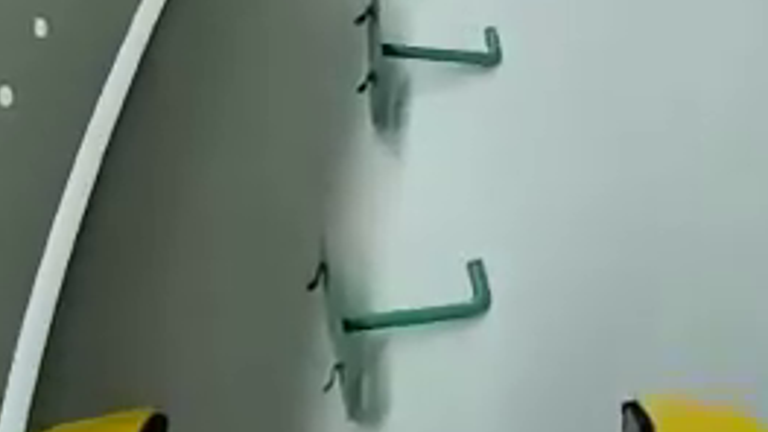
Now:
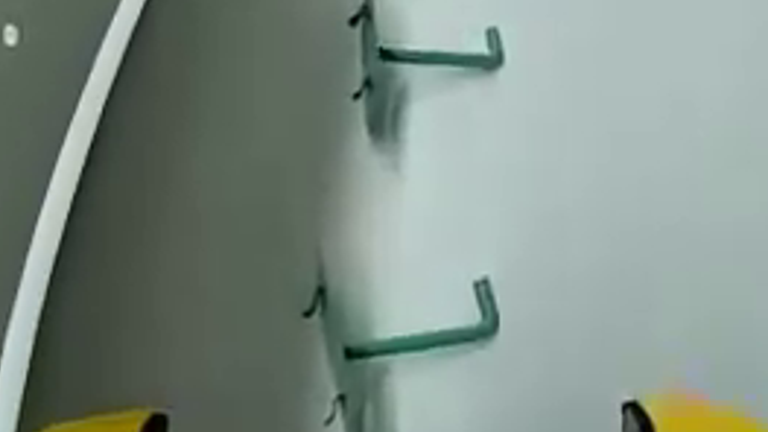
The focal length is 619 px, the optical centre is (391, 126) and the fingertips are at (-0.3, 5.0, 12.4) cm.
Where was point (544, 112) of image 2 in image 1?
[542, 108]
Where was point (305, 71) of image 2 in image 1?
[313, 68]
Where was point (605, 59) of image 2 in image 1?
[601, 58]
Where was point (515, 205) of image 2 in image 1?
[510, 195]
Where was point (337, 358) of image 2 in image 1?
[336, 330]
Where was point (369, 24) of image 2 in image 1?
[374, 23]
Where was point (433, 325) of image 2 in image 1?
[428, 301]
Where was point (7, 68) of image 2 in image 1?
[36, 58]
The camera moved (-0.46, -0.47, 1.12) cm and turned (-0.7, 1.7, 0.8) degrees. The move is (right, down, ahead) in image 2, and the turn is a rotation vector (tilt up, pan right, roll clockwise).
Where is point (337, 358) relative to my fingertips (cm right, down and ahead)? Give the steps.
Same point in image 1: (336, 330)
Lens distortion: too large to triangulate
Estimated depth ≈ 14.3 cm
Right of the camera ≈ -1.3 cm
Down from the camera ≈ 5.7 cm
From the fingertips = (right, down, depth) - fingertips = (-1.3, 5.7, 14.3) - (-0.3, 5.0, 12.4) = (-1.0, 0.7, 1.9) cm
Between the fingers? no
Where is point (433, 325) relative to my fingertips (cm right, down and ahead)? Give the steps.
Same point in image 1: (428, 301)
Lens distortion: small
With the camera's turn undone = (428, 301) rotated by (0.7, -1.7, -0.8) degrees = (412, 292)
Shift in y = 292 - 325 = -33 px
Pixels from centre = 292 - 126 = 166 px
Depth = (focal length * move down - pixels from centre * move ahead) / shift = (619 * (-0.47) - 166 * 1.12) / (-33) = (-290.93 - 185.92) / (-33) = -476.85 / (-33) = 14.5 cm
Right of the camera ≈ 1.0 cm
Down from the camera ≈ 4.9 cm
From the fingertips = (right, down, depth) - fingertips = (1.0, 4.9, 14.5) - (-0.3, 5.0, 12.4) = (1.3, -0.1, 2.1) cm
Between the fingers? no
